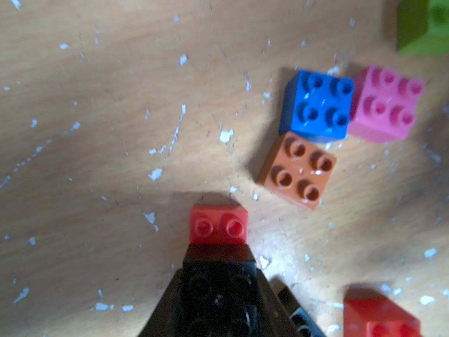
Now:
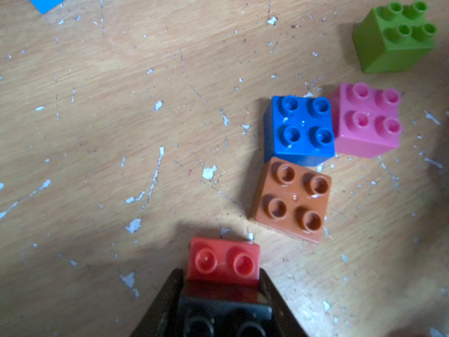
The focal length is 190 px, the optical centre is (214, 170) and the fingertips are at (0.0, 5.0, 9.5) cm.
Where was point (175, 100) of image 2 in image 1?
[200, 56]
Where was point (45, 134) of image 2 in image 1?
[71, 75]
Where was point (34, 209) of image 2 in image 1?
[67, 148]
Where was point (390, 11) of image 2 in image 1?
out of view
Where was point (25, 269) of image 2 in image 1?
[64, 198]
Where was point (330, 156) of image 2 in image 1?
[340, 138]
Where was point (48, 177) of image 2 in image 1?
[77, 120]
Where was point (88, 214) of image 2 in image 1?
[116, 159]
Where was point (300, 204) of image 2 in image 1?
[304, 178]
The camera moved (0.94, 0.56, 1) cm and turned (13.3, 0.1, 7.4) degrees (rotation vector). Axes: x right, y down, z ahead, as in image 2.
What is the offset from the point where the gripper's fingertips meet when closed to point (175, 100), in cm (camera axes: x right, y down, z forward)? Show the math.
In image 1: (200, 56)
Lens distortion: small
Corrected for the turn = (200, 56) rotated by (-13.3, -0.1, -7.4) degrees = (191, 112)
Parallax in x = 191 − 175 = 16 px
Pixels from centre = 191 − 214 = -23 px
Depth = (focal length × move right − pixels from centre × move ahead) ÷ parallax = (190 × 0.94 − (-23) × 1) ÷ 16 = (178.6 − (-23)) ÷ 16 = 201.6 ÷ 16 = 12.6 cm
Right of the camera ≈ -2.6 cm
Down from the camera ≈ -4.4 cm
Offset = (right, down, depth) − fingertips = (-2.6, -4.4, 12.6) − (0.0, 5.0, 9.5) = (-2.6, -9.4, 3.1) cm
Between the fingers? no
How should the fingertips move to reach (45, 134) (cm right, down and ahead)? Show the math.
In image 1: (71, 75)
Lens distortion: small
Corrected for the turn = (71, 75) rotated by (-13.3, -0.1, -7.4) degrees = (73, 142)
Parallax in x = 73 − 45 = 28 px
Pixels from centre = 73 − 214 = -141 px
Depth = (focal length × move right − pixels from centre × move ahead) ÷ parallax = (190 × 0.94 − (-141) × 1) ÷ 28 = (178.6 − (-141)) ÷ 28 = 319.6 ÷ 28 = 11.4 cm
Right of the camera = (x − centre x) × depth ÷ focal length = (45 − 214) × 11.4 ÷ 190 = -10.1 cm
Down from the camera = (y − centre y) × depth ÷ focal length = (134 − 170) × 11.4 ÷ 190 = -2.2 cm
Offset = (right, down, depth) − fingertips = (-10.1, -2.2, 11.4) − (0.0, 5.0, 9.5) = (-10.1, -7.2, 1.9) cm
Between the fingers? no
